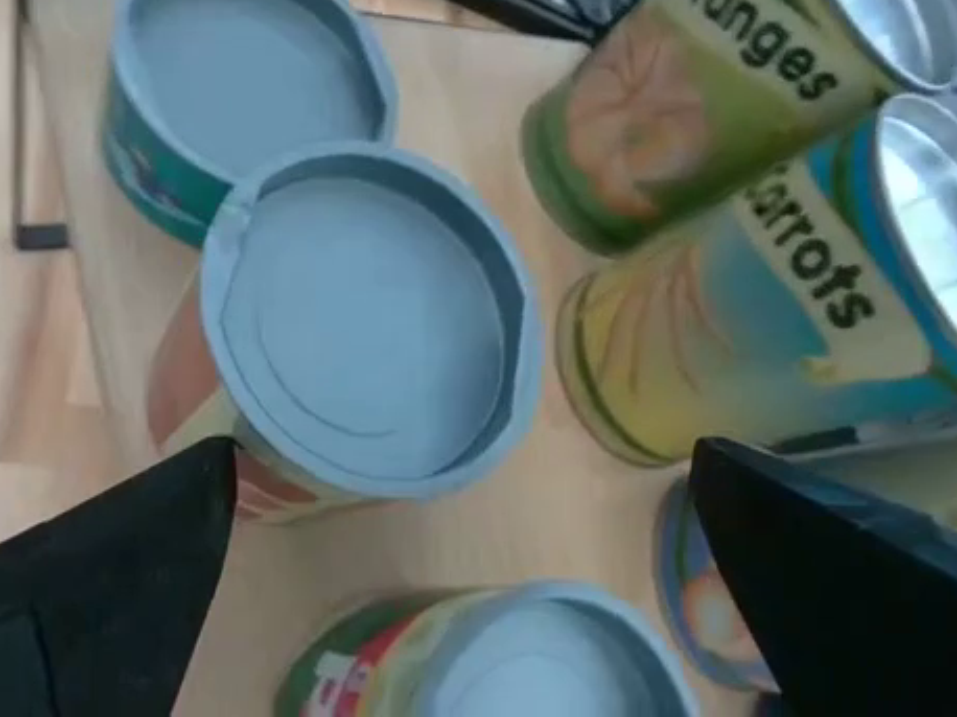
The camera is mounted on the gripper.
Turn this picture upside down. Is the veg can at (761, 51) then on the right or left of the short blue-grey-topped can at (251, 76)?

Left

Loading items starting from the right side of the image, is the short blue-grey-topped can at (251, 76) loaded after or before the veg can at (761, 51)?

After

